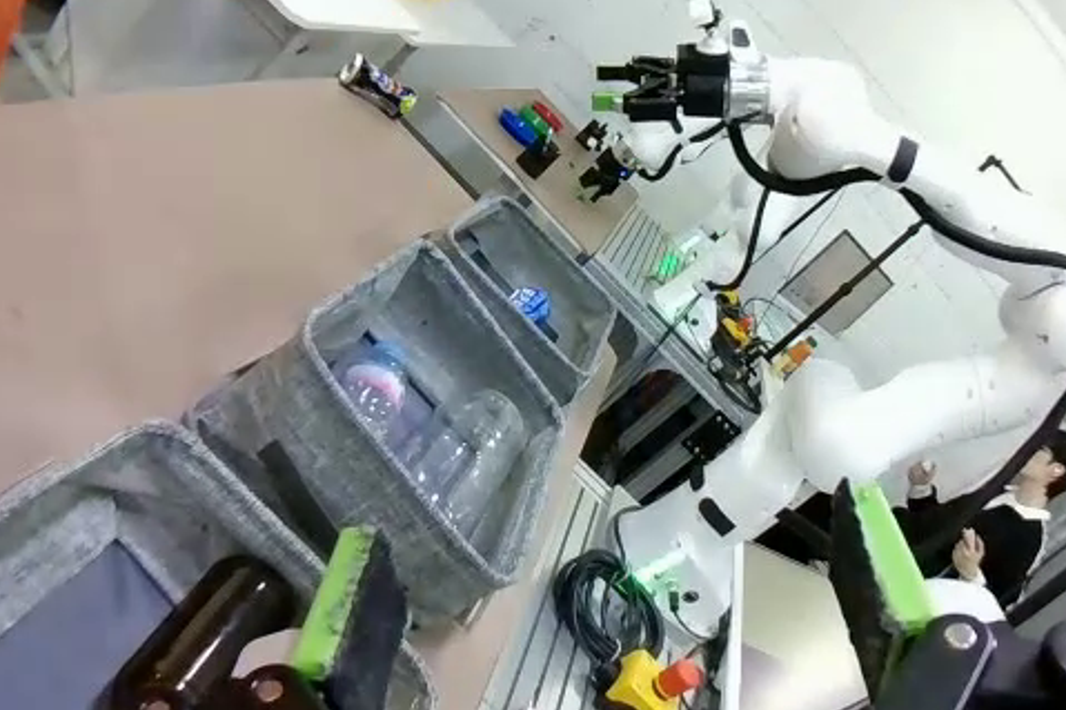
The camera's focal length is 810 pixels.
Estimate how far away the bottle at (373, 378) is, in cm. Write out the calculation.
True span ≈ 5.9 cm
Opposite edges: (354, 358), (401, 406)
Span in pixels = √((401 − 354)² + (406 − 358)²) = 67 px
Depth = focal length × true span / span in pixels = 810 × 5.9 / 67 = 71.3 cm
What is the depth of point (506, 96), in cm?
251.6
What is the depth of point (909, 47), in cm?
310.3
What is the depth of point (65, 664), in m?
0.317
